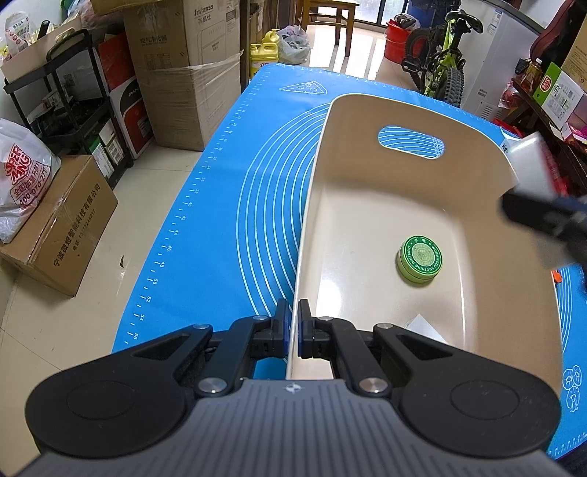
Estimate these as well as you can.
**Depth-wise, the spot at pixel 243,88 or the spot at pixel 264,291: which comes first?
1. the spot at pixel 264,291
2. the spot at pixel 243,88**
1. the spot at pixel 264,291

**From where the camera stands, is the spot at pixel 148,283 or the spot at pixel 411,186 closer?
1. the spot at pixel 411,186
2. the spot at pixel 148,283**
2. the spot at pixel 148,283

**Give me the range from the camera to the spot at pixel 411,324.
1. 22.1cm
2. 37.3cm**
1. 22.1cm

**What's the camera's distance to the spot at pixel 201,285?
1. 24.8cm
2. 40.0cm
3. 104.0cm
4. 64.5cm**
1. 24.8cm

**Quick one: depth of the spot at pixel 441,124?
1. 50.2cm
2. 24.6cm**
2. 24.6cm

